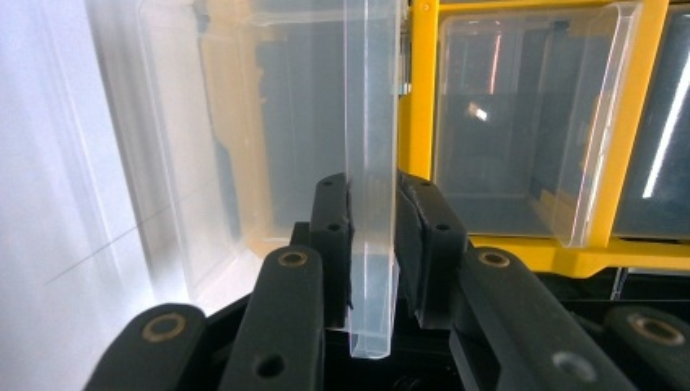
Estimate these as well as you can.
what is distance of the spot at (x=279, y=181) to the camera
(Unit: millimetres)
Depth: 209mm.
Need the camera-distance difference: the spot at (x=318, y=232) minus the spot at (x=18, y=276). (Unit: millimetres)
Looks like -22mm.
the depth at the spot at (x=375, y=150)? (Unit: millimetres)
92mm, roughly.
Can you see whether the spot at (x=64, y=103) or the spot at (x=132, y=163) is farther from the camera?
The spot at (x=132, y=163), it's more distant.
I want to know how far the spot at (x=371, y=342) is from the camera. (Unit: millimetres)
Looks like 101mm.
